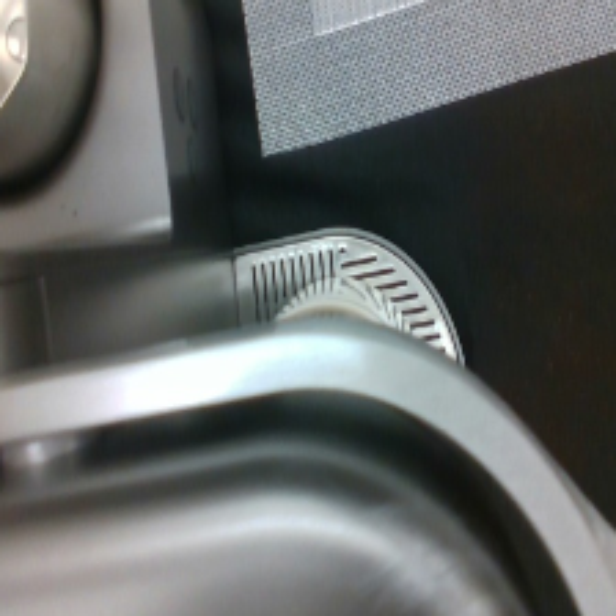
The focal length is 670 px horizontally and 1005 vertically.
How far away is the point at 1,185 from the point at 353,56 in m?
0.21

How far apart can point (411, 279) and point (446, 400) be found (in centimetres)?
26.7

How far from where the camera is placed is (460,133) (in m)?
0.40

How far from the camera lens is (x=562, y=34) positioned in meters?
0.39

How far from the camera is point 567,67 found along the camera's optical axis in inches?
15.54

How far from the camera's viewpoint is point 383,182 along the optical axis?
40.5 centimetres

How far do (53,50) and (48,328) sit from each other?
4.31 inches

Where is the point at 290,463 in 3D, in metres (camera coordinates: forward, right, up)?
(0.114, -0.005, -0.017)

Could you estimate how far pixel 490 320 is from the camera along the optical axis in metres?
0.40

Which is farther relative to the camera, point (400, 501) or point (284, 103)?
point (284, 103)

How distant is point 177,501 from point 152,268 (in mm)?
156

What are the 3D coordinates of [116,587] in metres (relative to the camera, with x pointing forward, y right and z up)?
(0.108, -0.032, -0.029)

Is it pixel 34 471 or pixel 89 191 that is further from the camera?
pixel 89 191

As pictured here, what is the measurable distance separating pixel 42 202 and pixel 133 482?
0.19 metres

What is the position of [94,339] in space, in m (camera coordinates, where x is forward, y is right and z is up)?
(0.200, -0.066, -0.006)

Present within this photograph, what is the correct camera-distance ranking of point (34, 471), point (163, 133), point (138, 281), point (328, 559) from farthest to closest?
point (163, 133) > point (138, 281) > point (34, 471) > point (328, 559)

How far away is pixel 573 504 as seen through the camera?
119 mm

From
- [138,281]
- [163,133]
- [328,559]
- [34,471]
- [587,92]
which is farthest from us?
[587,92]

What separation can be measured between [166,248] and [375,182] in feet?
0.54

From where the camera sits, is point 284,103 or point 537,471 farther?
point 284,103

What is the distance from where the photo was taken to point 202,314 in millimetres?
320

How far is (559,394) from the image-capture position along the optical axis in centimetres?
40.4

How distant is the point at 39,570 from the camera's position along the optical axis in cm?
11.0
